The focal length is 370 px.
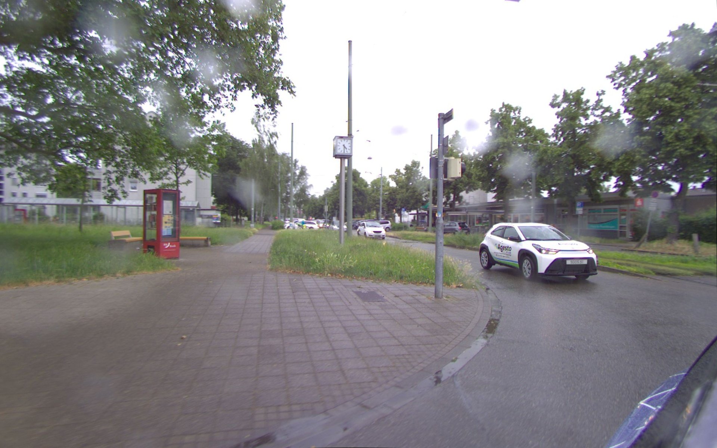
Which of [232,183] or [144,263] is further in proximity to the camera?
[232,183]

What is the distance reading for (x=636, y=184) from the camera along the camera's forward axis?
84.0 ft

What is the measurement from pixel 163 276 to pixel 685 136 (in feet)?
94.7

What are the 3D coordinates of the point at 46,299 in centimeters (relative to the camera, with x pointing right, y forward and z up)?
(-525, 634, -132)

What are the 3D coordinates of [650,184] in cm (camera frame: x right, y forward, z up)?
(2061, 2574, 236)

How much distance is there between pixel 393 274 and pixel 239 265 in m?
4.66

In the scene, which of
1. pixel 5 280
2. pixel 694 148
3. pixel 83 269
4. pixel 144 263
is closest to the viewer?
pixel 5 280

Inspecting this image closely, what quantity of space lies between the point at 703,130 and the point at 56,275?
27729mm

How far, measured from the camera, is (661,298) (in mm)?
7323

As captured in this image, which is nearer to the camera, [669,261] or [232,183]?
[669,261]

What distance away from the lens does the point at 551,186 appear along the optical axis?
2935 cm

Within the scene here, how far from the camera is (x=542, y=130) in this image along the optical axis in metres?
35.7

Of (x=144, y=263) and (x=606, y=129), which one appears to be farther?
(x=606, y=129)

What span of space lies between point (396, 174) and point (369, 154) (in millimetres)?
27574

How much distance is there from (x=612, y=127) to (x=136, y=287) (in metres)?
28.2

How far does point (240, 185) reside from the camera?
5984 cm

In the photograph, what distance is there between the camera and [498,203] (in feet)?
154

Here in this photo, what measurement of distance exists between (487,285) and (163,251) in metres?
9.74

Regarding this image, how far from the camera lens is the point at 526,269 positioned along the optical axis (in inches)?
399

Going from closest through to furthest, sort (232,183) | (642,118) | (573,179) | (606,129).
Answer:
(642,118), (606,129), (573,179), (232,183)

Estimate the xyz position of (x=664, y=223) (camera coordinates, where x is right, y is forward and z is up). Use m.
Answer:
(22.73, 27.15, -0.23)

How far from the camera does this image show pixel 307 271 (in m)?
10.0

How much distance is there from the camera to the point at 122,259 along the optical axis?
30.4 ft
